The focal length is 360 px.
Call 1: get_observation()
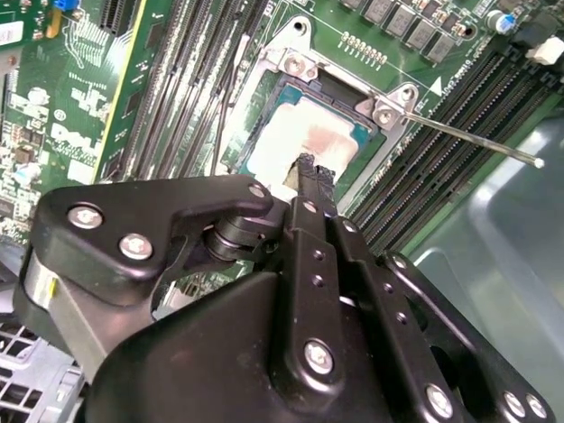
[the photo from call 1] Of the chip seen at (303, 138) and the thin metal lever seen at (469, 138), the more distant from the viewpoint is the chip.
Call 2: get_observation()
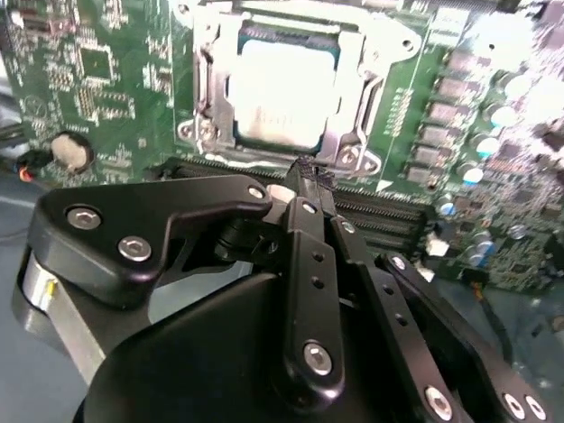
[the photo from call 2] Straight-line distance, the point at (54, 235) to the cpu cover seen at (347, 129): 128mm.
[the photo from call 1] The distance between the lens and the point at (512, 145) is 173mm.
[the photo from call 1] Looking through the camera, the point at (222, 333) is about 65mm away.
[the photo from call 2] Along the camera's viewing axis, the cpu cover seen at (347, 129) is 162mm out.
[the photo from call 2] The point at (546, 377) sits 156mm from the camera.
